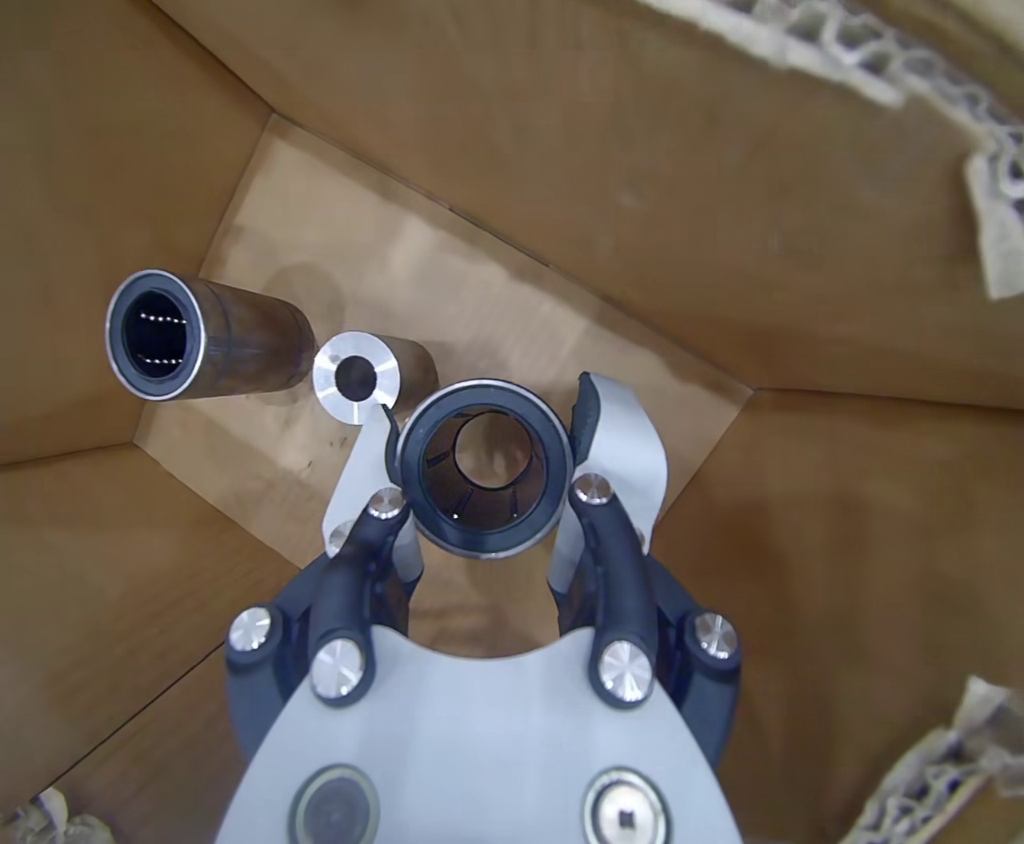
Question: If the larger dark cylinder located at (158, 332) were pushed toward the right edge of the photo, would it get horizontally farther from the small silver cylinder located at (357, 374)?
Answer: no

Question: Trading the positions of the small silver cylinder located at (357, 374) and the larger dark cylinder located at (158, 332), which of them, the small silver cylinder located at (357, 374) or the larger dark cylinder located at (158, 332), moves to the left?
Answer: the small silver cylinder

